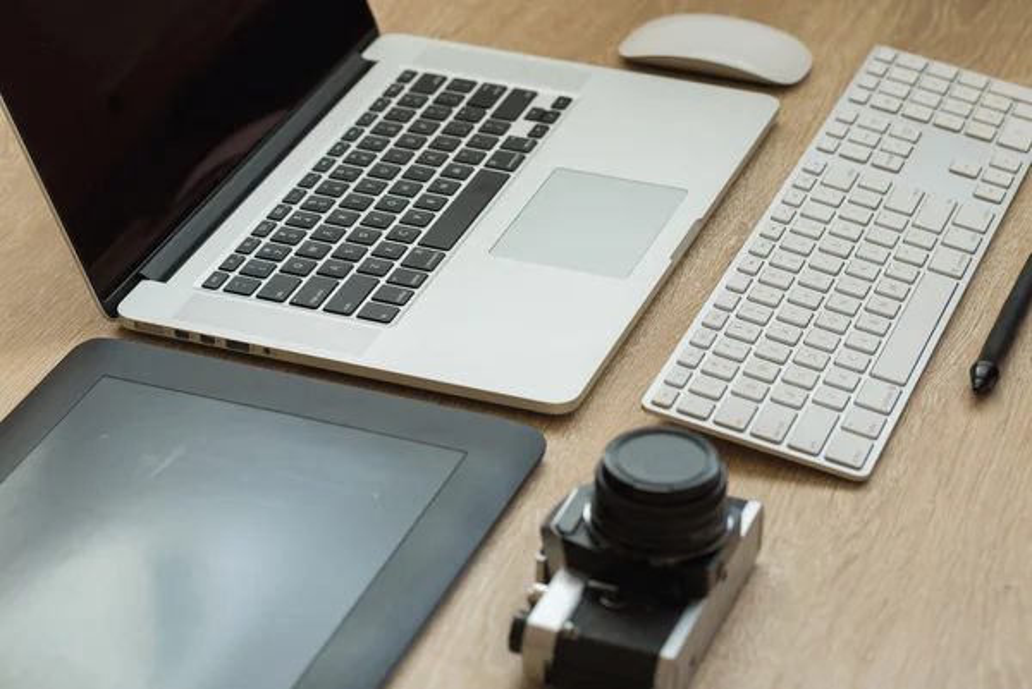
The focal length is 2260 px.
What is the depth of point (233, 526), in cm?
109.0
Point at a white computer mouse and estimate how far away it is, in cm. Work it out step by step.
Pixel: (719, 48)
Edge pixels: (628, 36), (812, 60)
Apparent span = √((812 - 628)² + (60 - 36)²) = 186 px
True span ≈ 11.6 cm
Distance from the camera = focal length · true span / apparent span = 2260 · 11.6 / 186 = 140.9 cm
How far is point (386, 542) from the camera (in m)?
1.079
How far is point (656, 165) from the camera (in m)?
1.305
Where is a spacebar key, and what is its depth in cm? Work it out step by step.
Pixel: (914, 329)
Edge pixels: (886, 382), (945, 277)
Apparent span = √((945 - 886)² + (382 - 277)²) = 120 px
True span ≈ 6.2 cm
Distance from the camera = focal length · true span / apparent span = 2260 · 6.2 / 120 = 116.8 cm
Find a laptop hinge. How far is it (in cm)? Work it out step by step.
Pixel: (246, 176)
Edge pixels: (109, 313), (377, 35)
Apparent span = √((377 - 109)² + (313 - 35)²) = 386 px
True span ≈ 22.3 cm
Distance from the camera = focal length · true span / apparent span = 2260 · 22.3 / 386 = 130.6 cm
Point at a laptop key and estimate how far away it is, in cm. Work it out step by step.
Pixel: (463, 212)
Edge pixels: (411, 267), (497, 172)
Apparent span = √((497 - 411)² + (267 - 172)²) = 128 px
True span ≈ 7.2 cm
Distance from the camera = focal length · true span / apparent span = 2260 · 7.2 / 128 = 127.1 cm
